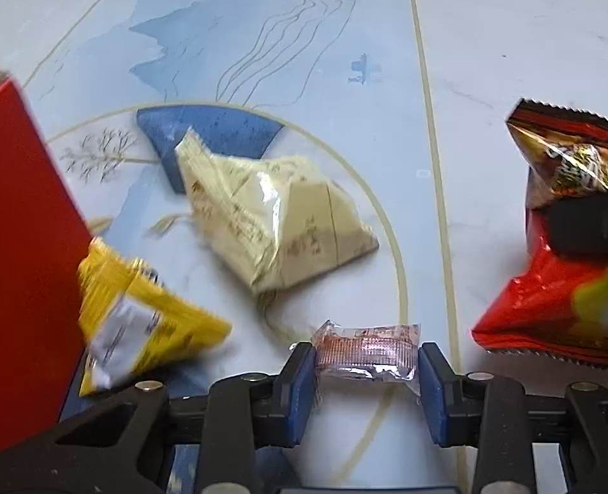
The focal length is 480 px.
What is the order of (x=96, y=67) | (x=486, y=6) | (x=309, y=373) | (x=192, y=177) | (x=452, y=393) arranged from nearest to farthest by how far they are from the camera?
(x=452, y=393)
(x=309, y=373)
(x=192, y=177)
(x=96, y=67)
(x=486, y=6)

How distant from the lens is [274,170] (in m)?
0.164

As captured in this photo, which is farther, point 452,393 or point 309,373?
point 309,373

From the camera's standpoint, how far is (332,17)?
329 mm

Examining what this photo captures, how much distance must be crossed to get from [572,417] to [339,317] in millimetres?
115

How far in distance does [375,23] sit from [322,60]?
67 millimetres

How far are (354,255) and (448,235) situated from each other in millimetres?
47

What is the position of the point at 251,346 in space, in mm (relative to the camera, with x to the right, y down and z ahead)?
(-21, 38, 181)

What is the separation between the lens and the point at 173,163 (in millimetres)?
240

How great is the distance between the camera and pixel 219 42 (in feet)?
1.020

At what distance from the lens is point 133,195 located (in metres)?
0.228

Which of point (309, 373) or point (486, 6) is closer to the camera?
point (309, 373)

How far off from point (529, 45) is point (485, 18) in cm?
4.6

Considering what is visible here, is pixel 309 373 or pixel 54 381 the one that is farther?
pixel 54 381

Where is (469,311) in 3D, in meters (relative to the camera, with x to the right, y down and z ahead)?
(0.067, 0.027, 0.187)

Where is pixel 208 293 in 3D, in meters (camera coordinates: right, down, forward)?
(-0.040, 0.019, 0.195)

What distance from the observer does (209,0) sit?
0.352 metres

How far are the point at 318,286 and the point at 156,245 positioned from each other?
76mm

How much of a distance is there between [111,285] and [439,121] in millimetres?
195

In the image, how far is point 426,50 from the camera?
30.2 cm

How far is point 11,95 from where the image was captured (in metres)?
0.115

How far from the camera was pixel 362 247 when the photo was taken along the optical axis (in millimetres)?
194

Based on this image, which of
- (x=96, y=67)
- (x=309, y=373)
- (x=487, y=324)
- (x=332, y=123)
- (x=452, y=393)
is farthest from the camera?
(x=96, y=67)
